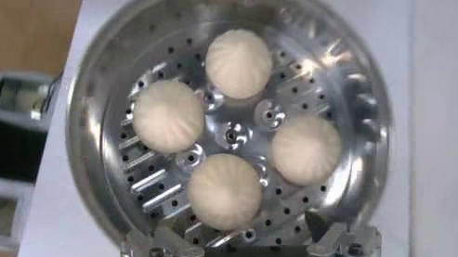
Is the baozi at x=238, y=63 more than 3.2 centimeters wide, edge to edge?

Yes.

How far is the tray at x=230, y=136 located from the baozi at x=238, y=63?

About 8.0 centimeters.

